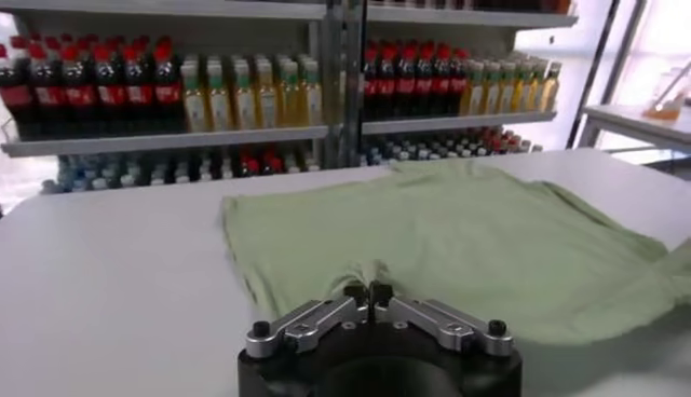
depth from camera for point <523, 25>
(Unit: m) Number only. 1.267
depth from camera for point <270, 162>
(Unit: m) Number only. 1.212
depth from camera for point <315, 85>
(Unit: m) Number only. 1.144
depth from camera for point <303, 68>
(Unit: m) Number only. 1.127
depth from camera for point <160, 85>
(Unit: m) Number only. 1.004
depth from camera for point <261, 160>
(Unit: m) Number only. 1.245
